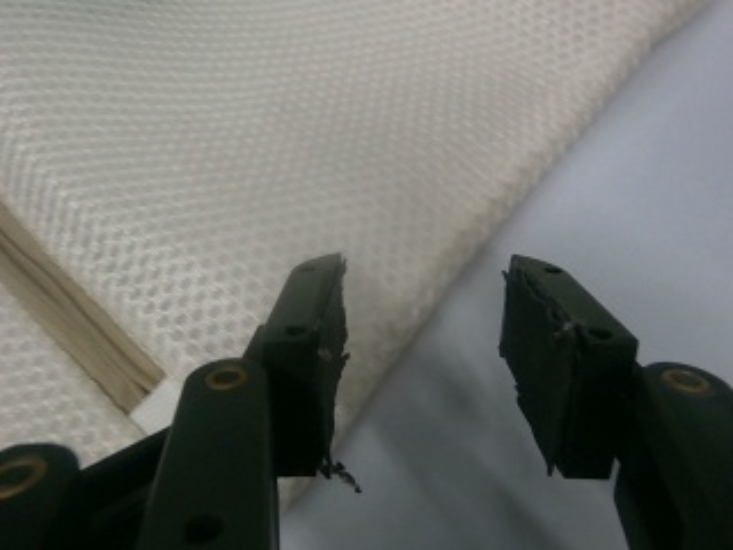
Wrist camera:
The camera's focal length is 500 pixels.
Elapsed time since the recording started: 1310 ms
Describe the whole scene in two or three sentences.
A dark two-fingered gripper with worn, ragged inner pads reaches in from the bottom of the view. Beneath it is an off-white mesh fabric item with a tan strip on the left, resting on a smooth, pale bluish-grey surface.
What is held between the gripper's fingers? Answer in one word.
Nothing
Compare the point at (202, 292) with the point at (534, 46): which one is closer to the camera?
The point at (202, 292).
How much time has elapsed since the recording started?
1310 ms have elapsed since the recording started.
Estimate the camera's range to the point at (37, 299).
Around 124 mm.
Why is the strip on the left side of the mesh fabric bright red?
The strip on the left is not red; it is tan.
how far the point at (534, 46) from the point at (37, 299)
Around 168 mm.
